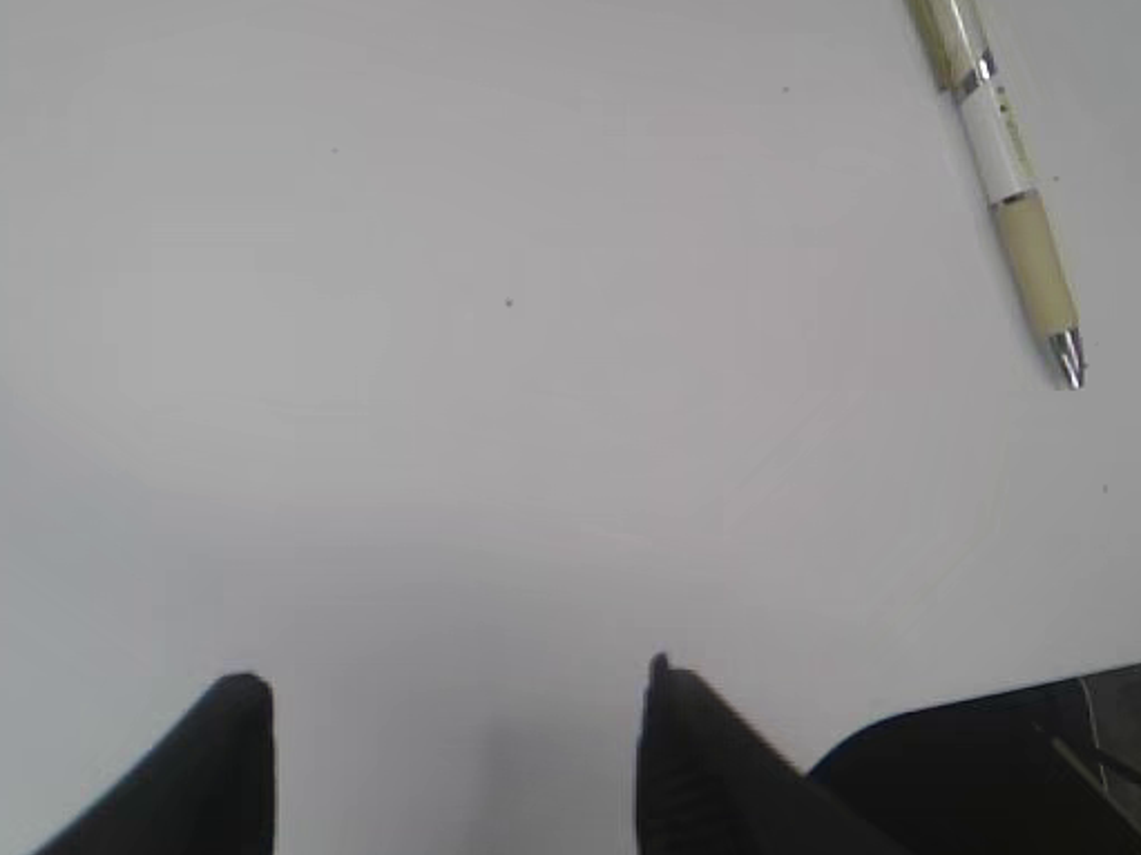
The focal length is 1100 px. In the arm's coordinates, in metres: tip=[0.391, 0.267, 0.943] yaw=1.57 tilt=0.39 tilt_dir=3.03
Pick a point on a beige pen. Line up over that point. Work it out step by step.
Beige pen: pixel (952, 30)
Spot straight below the gripper: (420, 593)
Gap right in the picture ≈ 0.144 m
Gap up in the picture ≈ 0.154 m
Picture right, in the arm's axes = (cos(yaw), sin(yaw)) = (cos(1.57), sin(1.57)) = (0.001, 1.000)
Picture up, in the arm's axes = (-sin(yaw), cos(yaw)) = (-1.000, 0.001)
Move = gap right · picture right + gap up · picture up = 0.144 · (0.001, 1.000) + 0.154 · (-1.000, 0.001) = (-0.154, 0.144) m
Goal = tip + move = (0.391, 0.267) + (-0.154, 0.144) = (0.237, 0.411) m
Length of the move = √((-0.154)² + 0.144²) = 0.211 m
Lined up before moving (within 0.02 m)? 0.211 ≥ 0.02, so no
